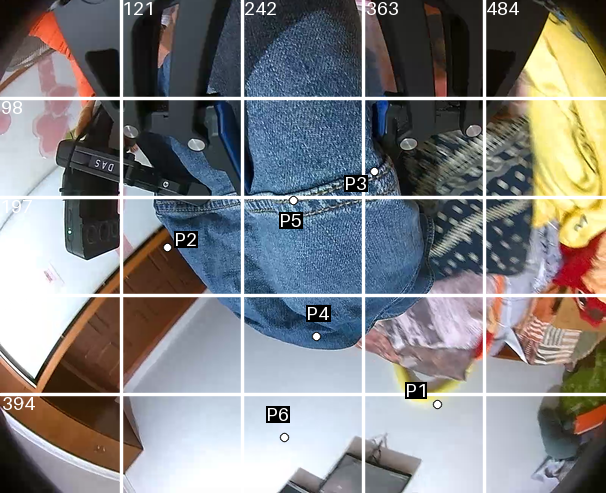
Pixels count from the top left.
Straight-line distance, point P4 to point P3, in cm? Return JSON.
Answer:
{"value_cm": 13.8}
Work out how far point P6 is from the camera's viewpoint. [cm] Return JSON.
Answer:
{"value_cm": 103.3}
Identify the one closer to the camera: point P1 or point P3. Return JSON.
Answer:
{"value": "point P3"}
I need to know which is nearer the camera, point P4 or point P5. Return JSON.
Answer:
{"value": "point P5"}
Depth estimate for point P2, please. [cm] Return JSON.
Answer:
{"value_cm": 185.5}
